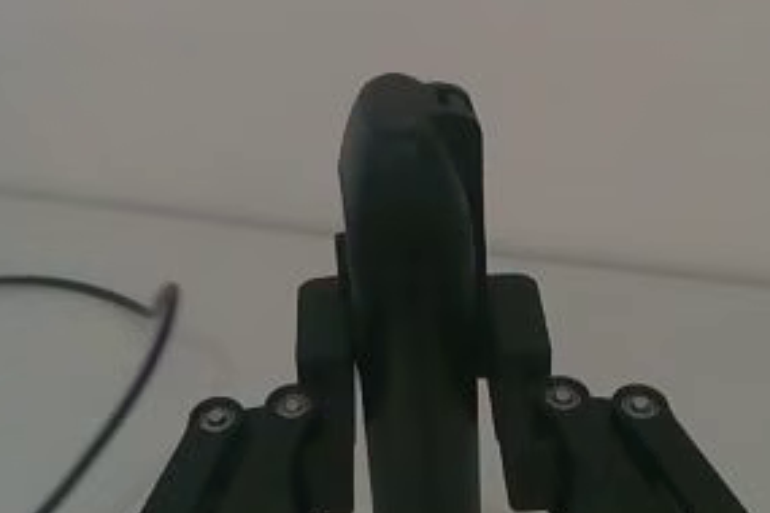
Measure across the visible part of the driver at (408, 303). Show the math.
Physical span ≈ 2.1 cm
Edge pixels: (348, 306), (488, 300)
Apparent span = √((488 - 348)² + (306 - 300)²) = 140 px
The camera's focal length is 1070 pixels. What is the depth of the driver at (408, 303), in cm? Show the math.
Depth = focal length · physical span / apparent span = 1070 · 2.1 / 140 = 16.1 cm
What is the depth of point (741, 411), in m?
0.41
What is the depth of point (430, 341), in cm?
15.7
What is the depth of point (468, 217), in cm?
15.8
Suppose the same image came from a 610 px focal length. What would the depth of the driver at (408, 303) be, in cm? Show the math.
Depth = focal length · physical span / apparent span = 610 · 2.1 / 140 = 9.2 cm
